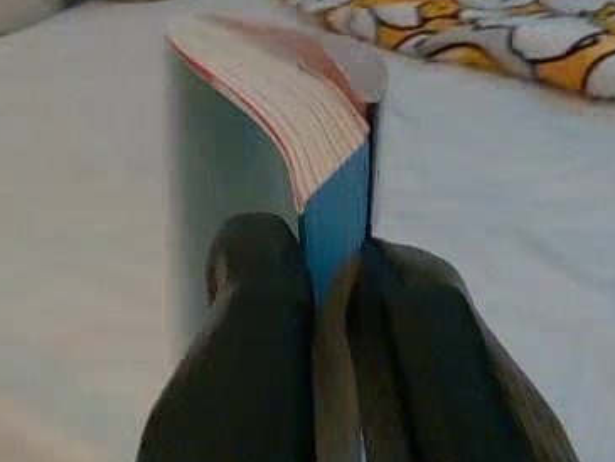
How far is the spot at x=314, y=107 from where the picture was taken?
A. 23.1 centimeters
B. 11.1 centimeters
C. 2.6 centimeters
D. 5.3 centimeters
B.
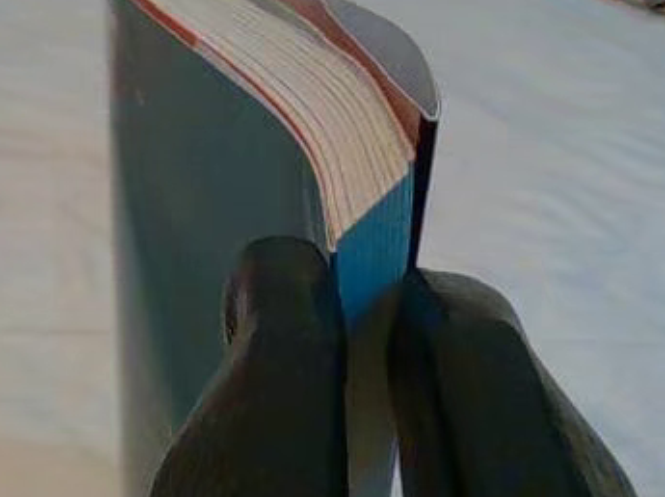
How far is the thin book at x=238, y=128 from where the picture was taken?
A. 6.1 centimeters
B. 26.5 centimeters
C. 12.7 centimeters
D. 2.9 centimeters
C.
